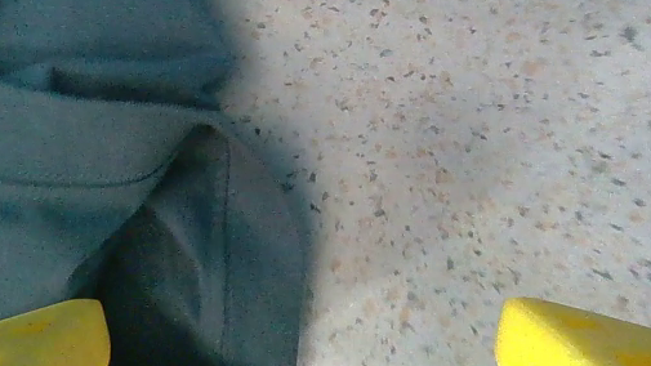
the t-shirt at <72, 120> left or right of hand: left
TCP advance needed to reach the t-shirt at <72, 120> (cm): 5.4
